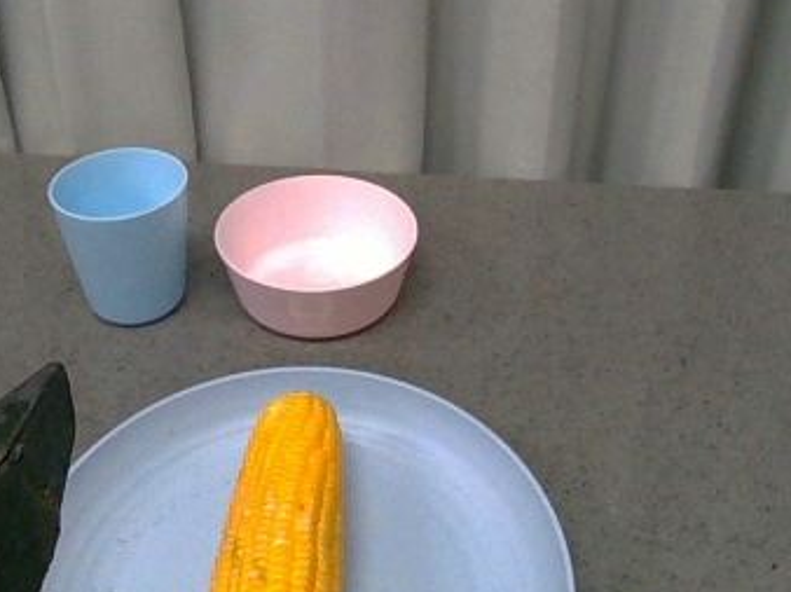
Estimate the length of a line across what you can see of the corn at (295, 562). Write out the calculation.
Actual span ≈ 4.8 cm
Edge pixels: (219, 558), (343, 566)
Span in the image = √((343 − 219)² + (566 − 558)²) = 124 px
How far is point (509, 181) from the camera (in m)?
0.698
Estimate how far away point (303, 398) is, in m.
0.430
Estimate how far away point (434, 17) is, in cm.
67.7
